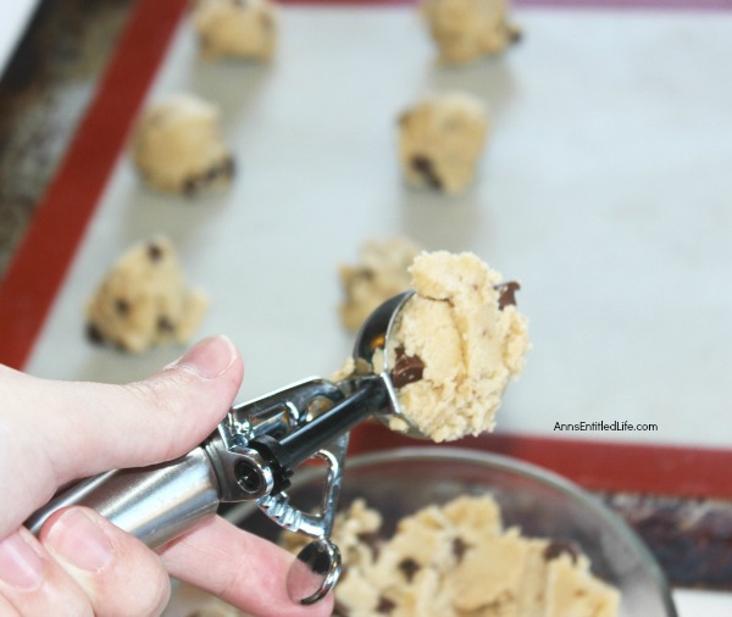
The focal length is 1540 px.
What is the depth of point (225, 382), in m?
0.347
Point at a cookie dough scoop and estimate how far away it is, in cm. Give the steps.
Position in the image: (256, 463)
Opposite edges: (37, 533), (395, 398)
Size in the image = √((395 − 37)² + (533 − 398)²) = 383 px
True size ≈ 8.2 cm
Distance from the camera = focal length × true size / size in the image = 1540 × 8.2 / 383 = 33.0 cm
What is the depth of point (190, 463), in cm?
32.7
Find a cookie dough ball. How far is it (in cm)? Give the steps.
Position in the image: (455, 346)
Opposite edges: (443, 439), (467, 254)
Size in the image = √((467 − 443)² + (439 − 254)²) = 187 px
True size ≈ 4.5 cm
Distance from the camera = focal length × true size / size in the image = 1540 × 4.5 / 187 = 37.1 cm
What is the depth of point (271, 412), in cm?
33.5
